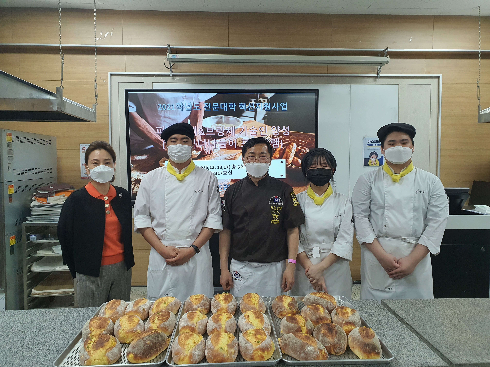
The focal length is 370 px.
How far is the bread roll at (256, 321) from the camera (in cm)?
149.7
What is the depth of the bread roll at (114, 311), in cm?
164.6
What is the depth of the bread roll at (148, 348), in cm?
134.8
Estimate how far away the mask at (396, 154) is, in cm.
194.0
